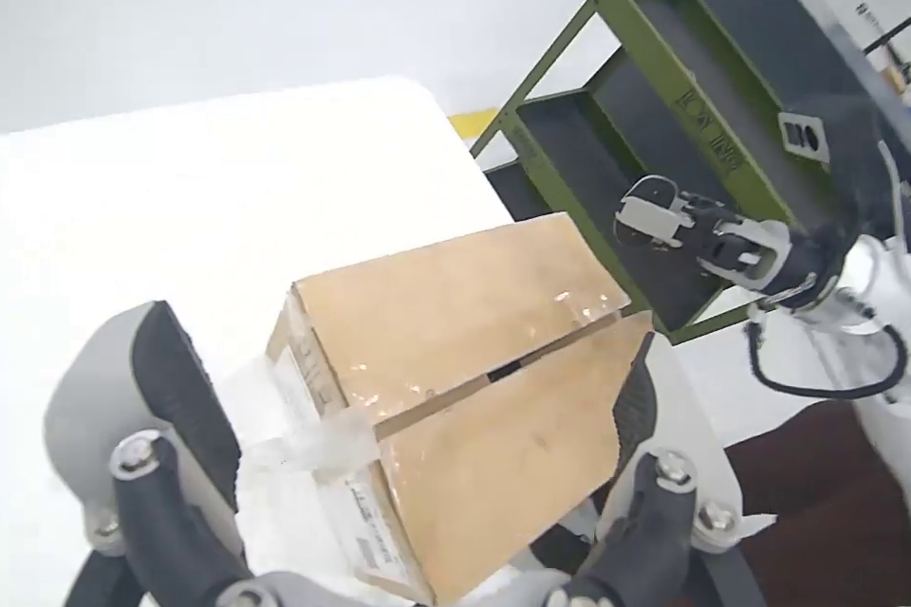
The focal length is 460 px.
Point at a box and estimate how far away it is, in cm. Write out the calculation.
Pixel: (483, 357)
Endpoints: (423, 247), (534, 538)
Apparent size = sqrt((534 - 423)^2 + (538 - 247)^2) = 311 px
True size ≈ 24.0 cm
Distance from the camera = focal length * true size / apparent size = 460 * 24.0 / 311 = 35.5 cm
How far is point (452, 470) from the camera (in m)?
0.310
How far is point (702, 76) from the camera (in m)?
0.870
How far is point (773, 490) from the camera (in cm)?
79.9
